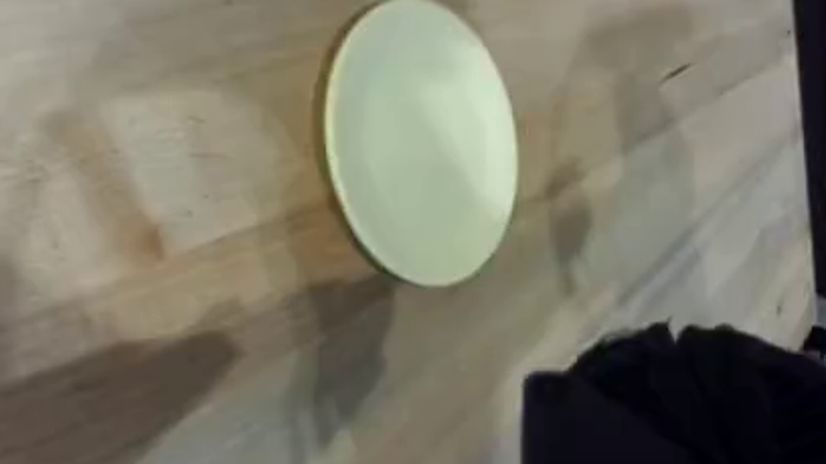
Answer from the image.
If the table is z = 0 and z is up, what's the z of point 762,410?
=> It's 170 millimeters up.
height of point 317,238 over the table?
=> Its height is 0 millimeters.
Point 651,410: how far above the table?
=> It's 154 millimeters up.
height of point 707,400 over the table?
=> Its height is 160 millimeters.
